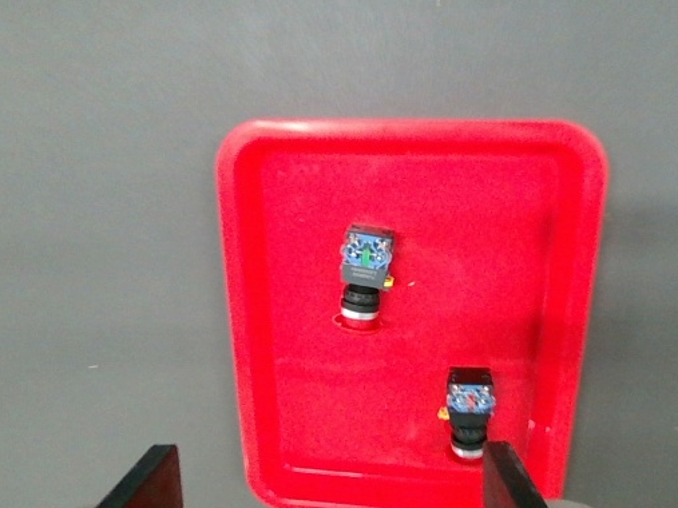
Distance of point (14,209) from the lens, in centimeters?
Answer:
Roughly 43.4 centimeters.
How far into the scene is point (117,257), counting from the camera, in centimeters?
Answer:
Roughly 42.9 centimeters.
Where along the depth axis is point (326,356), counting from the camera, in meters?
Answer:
Roughly 0.417 meters.
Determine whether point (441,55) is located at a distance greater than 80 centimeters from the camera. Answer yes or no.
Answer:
No.
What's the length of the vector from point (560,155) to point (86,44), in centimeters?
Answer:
Roughly 34.3 centimeters.
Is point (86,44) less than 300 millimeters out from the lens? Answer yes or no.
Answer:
No.
